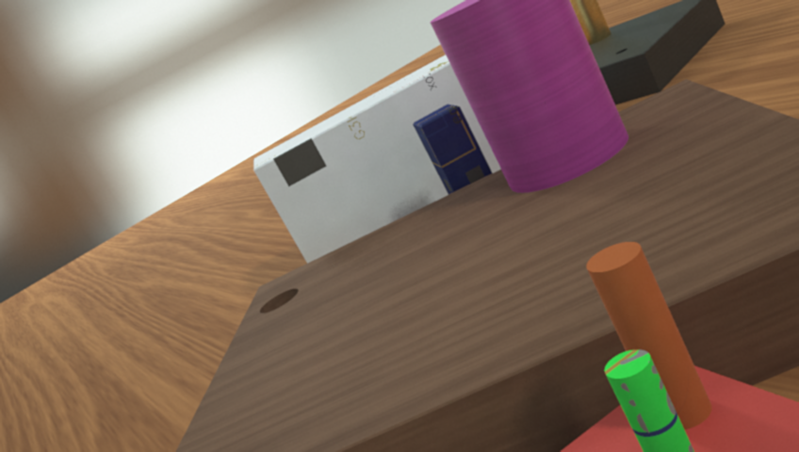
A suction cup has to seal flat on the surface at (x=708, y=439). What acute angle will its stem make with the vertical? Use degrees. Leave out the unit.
0
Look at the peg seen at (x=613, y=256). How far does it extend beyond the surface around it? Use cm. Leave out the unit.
3.5
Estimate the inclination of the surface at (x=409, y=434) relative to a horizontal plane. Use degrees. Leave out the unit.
90
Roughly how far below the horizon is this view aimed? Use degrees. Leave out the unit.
15
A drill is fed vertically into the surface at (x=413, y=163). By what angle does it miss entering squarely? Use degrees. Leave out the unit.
90
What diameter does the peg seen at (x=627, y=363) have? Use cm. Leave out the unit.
0.7
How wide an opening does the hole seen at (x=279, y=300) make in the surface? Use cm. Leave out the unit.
1.7
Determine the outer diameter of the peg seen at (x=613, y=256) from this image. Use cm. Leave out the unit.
1.0
